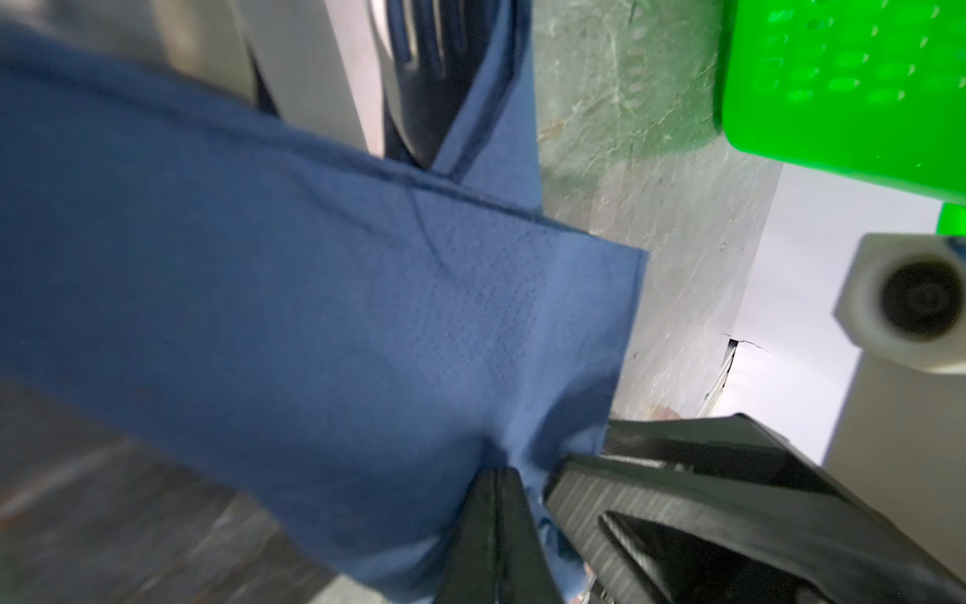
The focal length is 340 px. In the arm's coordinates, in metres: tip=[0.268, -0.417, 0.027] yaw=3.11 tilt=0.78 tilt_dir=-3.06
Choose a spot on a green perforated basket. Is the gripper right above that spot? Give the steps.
Green perforated basket: at (836, 78)
Going straight down, the gripper lands at: (459, 468)
Offset right in the picture ≈ 0.144 m
Offset up in the picture ≈ 0.106 m
Picture right, in the arm's axes = (cos(yaw), sin(yaw)) = (cos(3.11), sin(3.11)) = (-1.000, 0.032)
Picture up, in the arm's axes = (-sin(yaw), cos(yaw)) = (-0.032, -1.000)
Move = offset right × picture right + offset up × picture up = 0.144 × (-1.000, 0.032) + 0.106 × (-0.032, -1.000) = (-0.147, -0.101) m
New position = tip + move = (0.268, -0.417) + (-0.147, -0.101) = (0.121, -0.518) m
Distance to move = √((-0.147)² + (-0.101)²) = 0.178 m
Lined up (within 0.02 m)? 0.178 ≥ 0.02, so no
